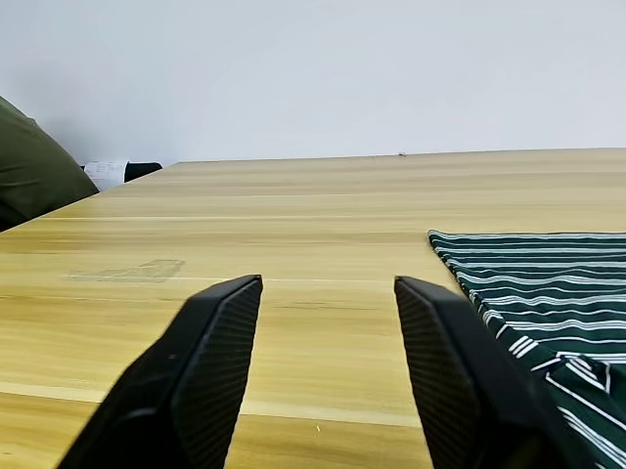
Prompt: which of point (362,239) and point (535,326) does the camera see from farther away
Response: point (362,239)

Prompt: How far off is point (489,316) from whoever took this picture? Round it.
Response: about 26 centimeters

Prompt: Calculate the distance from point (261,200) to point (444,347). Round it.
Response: about 55 centimeters

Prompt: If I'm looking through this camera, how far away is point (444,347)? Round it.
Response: about 6 centimeters

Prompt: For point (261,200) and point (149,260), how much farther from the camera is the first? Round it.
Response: about 19 centimeters

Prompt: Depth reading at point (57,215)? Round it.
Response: about 57 centimeters

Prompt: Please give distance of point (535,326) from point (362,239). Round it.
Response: about 22 centimeters

